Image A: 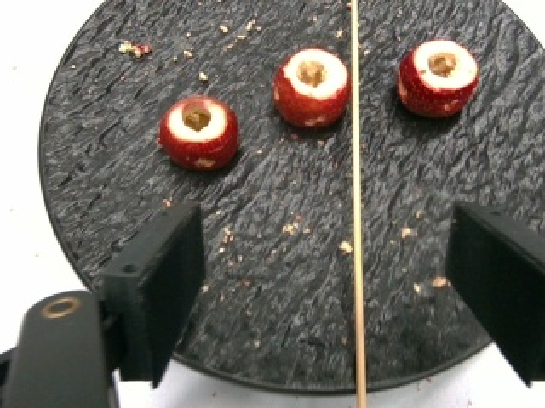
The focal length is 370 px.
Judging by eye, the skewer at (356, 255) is 130 mm from the camera.
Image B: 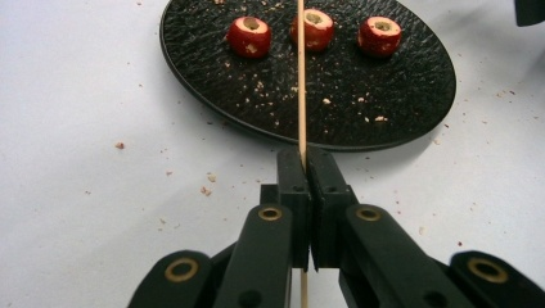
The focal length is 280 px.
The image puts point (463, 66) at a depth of 246 mm.
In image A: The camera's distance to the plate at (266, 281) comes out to 128 mm.
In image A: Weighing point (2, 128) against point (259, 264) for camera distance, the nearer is point (259, 264).
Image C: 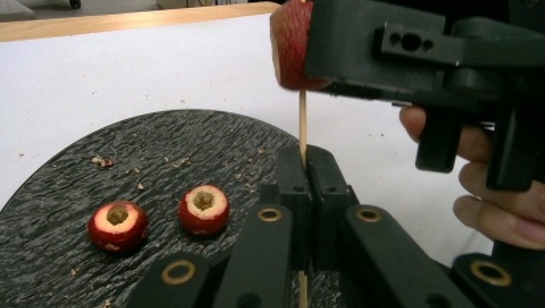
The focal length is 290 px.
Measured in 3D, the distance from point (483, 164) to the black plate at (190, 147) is 186 mm.
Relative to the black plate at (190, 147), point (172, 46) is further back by 130 mm.
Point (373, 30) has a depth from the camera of 89 mm.
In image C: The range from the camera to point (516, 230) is 113 mm.
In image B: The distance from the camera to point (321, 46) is 205 mm.
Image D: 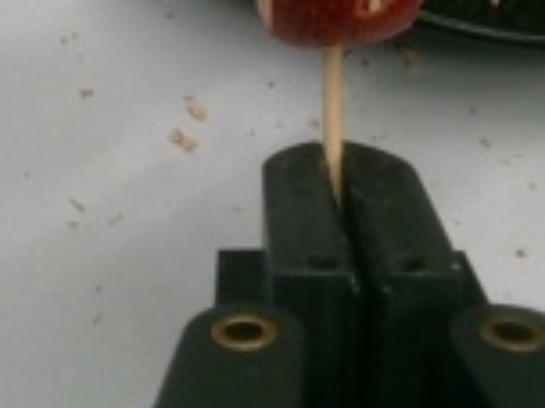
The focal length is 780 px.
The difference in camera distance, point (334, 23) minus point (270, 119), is -76 mm.
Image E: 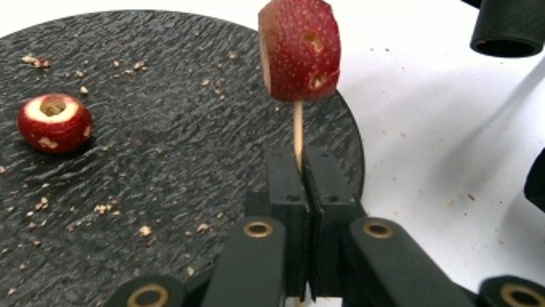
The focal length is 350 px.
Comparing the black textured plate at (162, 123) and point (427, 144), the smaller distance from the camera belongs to the black textured plate at (162, 123).
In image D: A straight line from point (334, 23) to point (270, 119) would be 77 mm long.
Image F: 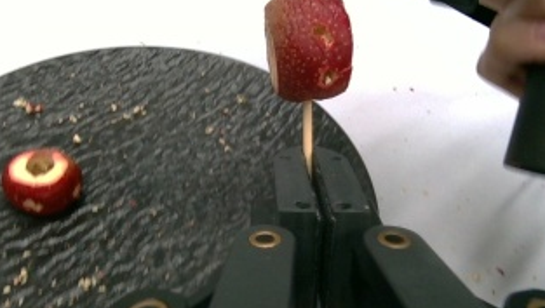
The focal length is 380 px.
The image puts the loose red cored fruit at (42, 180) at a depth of 151 mm.
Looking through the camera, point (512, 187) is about 240 mm away.
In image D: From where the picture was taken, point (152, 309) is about 135 mm away.
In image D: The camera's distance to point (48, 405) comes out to 123 mm.
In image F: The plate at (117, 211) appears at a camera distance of 169 mm.
